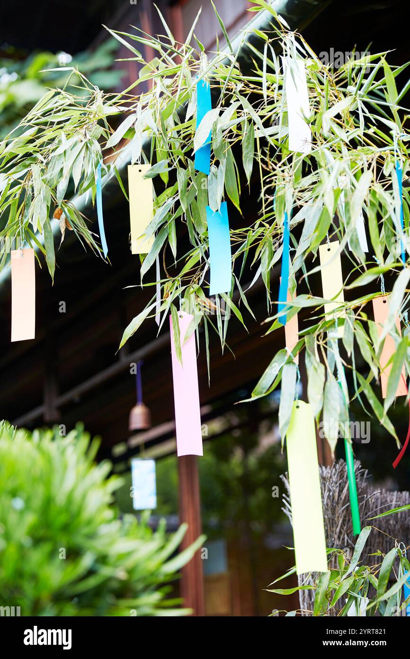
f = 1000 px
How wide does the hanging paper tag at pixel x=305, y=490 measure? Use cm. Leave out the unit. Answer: 5
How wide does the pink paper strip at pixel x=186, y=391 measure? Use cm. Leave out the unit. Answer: 4
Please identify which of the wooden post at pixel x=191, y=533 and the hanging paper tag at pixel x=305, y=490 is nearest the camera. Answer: hanging paper tag
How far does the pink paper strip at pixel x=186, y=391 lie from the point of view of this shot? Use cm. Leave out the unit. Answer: 178
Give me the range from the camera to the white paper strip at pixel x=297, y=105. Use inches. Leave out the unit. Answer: 65
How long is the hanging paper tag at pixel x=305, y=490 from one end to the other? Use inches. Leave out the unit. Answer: 10
